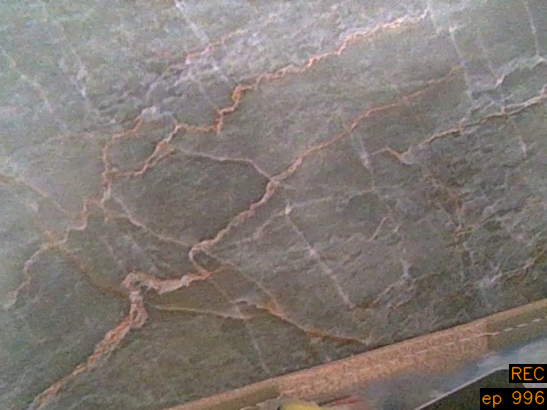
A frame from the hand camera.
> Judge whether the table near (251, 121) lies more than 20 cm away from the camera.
No
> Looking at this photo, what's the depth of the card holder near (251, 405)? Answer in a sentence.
The photo places the card holder near (251, 405) at a depth of 9.4 cm.
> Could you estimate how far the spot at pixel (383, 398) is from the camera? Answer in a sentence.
As far as I can tell, the spot at pixel (383, 398) is 10.0 cm from the camera.
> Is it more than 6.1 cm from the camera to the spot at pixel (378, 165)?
Yes
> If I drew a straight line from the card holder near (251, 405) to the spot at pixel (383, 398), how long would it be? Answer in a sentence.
The real-world distance between the card holder near (251, 405) and the spot at pixel (383, 398) is approximately 2.6 cm.
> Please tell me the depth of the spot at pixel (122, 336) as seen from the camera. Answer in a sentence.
The spot at pixel (122, 336) is at a depth of 8.9 cm.
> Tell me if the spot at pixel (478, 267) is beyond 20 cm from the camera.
No
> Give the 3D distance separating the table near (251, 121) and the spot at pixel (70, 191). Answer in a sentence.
Taking depth into account, the table near (251, 121) and the spot at pixel (70, 191) are 3.2 cm apart.
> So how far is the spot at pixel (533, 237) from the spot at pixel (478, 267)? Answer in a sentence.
From the spot at pixel (533, 237) to the spot at pixel (478, 267) it is 1.3 cm.
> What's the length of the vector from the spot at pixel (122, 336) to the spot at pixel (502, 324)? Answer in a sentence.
The spot at pixel (122, 336) and the spot at pixel (502, 324) sit about 7.4 cm from each other.
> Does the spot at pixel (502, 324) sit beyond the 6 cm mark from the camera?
Yes
